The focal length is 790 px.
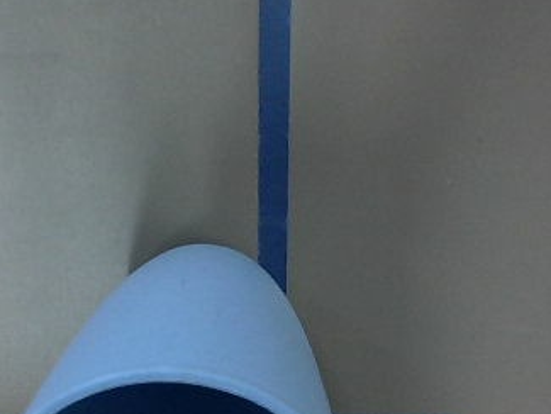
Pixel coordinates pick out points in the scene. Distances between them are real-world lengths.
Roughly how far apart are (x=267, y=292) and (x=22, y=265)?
8.8 centimetres

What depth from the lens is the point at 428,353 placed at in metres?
0.28

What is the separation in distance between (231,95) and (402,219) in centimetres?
7.0

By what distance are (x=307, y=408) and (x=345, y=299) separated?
0.331ft

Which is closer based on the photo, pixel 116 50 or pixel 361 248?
pixel 116 50

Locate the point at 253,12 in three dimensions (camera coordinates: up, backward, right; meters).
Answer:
(0.060, -0.241, -0.007)

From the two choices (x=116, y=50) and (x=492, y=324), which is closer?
(x=116, y=50)

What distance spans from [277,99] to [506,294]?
104mm

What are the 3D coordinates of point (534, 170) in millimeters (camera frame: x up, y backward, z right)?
(12, -259, 85)

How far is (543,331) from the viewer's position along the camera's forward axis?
0.910 feet

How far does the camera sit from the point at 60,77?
246 millimetres

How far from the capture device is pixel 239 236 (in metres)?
0.26

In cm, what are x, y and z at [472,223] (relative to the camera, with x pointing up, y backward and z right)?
(-0.5, -26.4, 6.6)

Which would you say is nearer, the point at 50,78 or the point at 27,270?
the point at 50,78

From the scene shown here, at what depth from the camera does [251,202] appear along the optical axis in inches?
10.25

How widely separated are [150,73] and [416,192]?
0.10m

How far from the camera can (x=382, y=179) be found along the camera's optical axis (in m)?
0.26

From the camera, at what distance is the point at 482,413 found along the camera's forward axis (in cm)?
28.7

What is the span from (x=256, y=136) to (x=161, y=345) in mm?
97

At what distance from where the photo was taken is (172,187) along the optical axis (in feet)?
0.85

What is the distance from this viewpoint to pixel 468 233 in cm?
26.5
